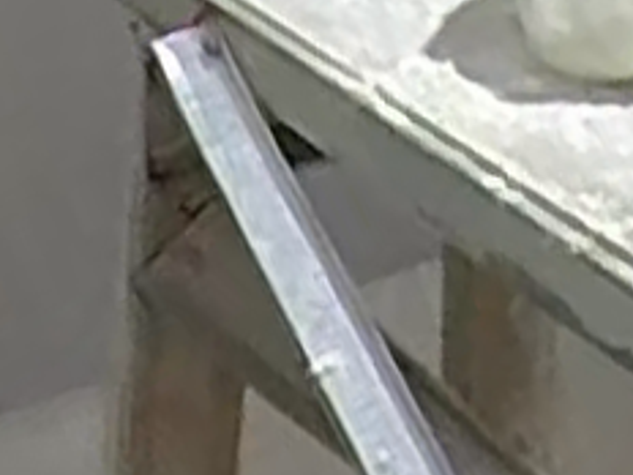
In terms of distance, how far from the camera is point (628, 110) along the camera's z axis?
765 mm

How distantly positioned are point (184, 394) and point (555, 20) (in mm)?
346

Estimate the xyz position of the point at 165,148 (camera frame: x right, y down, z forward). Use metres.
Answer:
(-0.077, -0.046, 0.939)

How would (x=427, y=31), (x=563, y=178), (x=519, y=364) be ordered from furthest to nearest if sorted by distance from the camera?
1. (x=519, y=364)
2. (x=427, y=31)
3. (x=563, y=178)

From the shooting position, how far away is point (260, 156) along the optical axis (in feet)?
2.787

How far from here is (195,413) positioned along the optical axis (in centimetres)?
103.2

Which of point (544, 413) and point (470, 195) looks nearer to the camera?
point (470, 195)

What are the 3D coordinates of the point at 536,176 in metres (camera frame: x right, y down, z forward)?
(0.089, -0.025, 0.732)

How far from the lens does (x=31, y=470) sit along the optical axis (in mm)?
1485

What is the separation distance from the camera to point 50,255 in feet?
4.791

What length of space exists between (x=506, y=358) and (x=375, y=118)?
458mm

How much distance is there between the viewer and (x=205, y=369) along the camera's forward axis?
1.012 m

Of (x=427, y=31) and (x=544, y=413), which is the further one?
(x=544, y=413)

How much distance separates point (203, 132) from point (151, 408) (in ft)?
0.726

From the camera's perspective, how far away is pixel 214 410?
3.386 ft

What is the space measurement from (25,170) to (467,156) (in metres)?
0.744

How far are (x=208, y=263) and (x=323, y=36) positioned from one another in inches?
7.56

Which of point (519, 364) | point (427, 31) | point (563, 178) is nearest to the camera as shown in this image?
point (563, 178)

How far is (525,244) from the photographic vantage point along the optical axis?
2.332 ft

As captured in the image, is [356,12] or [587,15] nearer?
[587,15]

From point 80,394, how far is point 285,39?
2.314 feet

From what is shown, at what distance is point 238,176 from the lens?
2.799ft

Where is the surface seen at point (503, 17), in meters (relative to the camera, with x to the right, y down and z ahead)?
(0.088, -0.104, 0.845)
